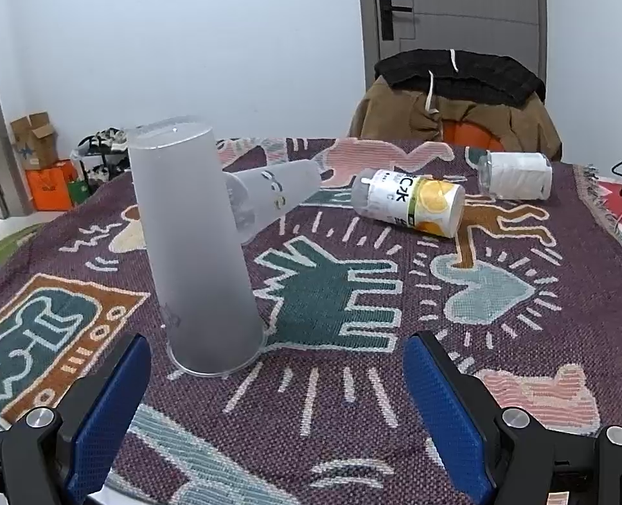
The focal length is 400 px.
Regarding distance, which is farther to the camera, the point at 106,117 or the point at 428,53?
the point at 106,117

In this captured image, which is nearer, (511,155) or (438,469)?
(438,469)

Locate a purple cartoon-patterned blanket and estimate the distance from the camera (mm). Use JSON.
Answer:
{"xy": [494, 305], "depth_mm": 340}

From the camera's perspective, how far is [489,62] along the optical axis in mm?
1004

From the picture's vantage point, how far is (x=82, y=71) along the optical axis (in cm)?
193.3

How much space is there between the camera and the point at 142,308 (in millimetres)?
362

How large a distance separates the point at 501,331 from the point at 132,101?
2.26 metres

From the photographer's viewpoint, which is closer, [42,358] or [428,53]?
[42,358]

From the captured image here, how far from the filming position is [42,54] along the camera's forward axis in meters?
1.90

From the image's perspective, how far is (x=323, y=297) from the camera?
0.37m

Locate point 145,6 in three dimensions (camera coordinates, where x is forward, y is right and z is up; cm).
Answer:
(167.0, -85.5, 130.9)

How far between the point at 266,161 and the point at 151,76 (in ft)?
5.46

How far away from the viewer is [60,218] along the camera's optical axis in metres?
0.48

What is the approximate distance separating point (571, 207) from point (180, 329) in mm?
539

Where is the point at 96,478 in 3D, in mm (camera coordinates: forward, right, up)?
(67, -45, -50)

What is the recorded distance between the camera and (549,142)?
0.95 metres

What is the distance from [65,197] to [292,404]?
2.68m

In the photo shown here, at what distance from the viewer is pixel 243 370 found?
296 mm
